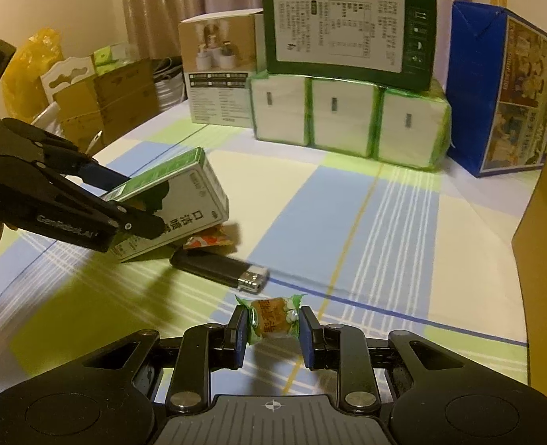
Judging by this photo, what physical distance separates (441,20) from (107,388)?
1429 millimetres

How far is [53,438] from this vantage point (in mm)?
33

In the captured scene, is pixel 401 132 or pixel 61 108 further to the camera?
pixel 61 108

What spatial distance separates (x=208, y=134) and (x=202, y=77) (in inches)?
3.73

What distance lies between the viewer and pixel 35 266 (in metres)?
0.24

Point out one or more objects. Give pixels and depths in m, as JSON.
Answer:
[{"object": "green-wrapped candy", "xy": [272, 318], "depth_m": 0.138}, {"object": "orange wrapper", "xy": [209, 240], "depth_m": 0.239}, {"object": "black lighter", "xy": [219, 267], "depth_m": 0.228}]

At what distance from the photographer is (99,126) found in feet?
3.07

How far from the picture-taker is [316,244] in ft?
0.81

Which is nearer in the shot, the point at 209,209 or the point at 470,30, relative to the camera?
the point at 209,209

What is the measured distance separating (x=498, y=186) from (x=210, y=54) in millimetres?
445

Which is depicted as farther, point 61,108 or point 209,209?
point 61,108

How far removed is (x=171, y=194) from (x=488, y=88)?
36.4 centimetres

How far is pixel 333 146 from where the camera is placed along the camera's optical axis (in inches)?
14.61

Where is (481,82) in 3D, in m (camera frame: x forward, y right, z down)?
(0.267, 0.251, -0.174)

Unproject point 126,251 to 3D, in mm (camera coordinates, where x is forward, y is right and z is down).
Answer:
(237, -128, 23)

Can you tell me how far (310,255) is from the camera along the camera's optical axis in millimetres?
239

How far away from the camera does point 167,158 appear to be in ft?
1.28

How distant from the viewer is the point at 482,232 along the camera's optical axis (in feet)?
0.81
